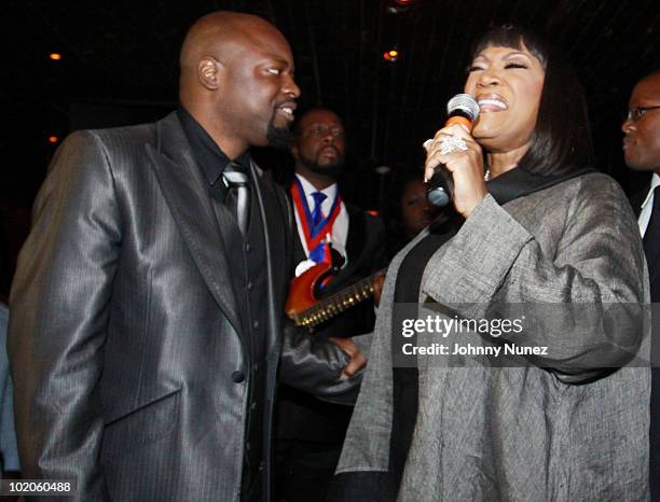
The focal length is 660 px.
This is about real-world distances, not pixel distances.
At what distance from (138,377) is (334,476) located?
66cm

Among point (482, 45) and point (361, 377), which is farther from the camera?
point (361, 377)

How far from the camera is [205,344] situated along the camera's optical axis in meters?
1.75

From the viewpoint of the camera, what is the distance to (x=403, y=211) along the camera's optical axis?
524 centimetres

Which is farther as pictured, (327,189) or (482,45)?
(327,189)

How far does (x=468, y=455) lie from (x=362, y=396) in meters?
0.48

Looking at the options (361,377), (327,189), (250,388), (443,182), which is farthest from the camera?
(327,189)

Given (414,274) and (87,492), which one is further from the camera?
(414,274)

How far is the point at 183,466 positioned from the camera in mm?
1680

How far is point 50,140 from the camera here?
9.34 m

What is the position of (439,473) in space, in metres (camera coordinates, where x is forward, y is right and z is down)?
(1.55, 0.26, 0.53)

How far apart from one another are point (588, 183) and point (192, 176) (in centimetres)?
106

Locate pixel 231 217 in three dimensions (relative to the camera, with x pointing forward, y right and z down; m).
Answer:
(1.98, -0.30, -0.10)

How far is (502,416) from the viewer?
58.5 inches

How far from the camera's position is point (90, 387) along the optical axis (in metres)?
1.63

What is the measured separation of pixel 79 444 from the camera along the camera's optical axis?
1.58m

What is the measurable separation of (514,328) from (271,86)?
3.94 ft

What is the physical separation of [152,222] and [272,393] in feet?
2.10

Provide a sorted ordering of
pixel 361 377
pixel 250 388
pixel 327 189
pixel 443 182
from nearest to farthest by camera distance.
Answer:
pixel 443 182
pixel 250 388
pixel 361 377
pixel 327 189

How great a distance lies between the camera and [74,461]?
1.56m

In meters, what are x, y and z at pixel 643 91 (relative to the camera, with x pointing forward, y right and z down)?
(3.06, 1.45, -0.74)

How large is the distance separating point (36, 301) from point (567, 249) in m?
1.27

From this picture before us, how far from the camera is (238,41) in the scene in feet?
7.18
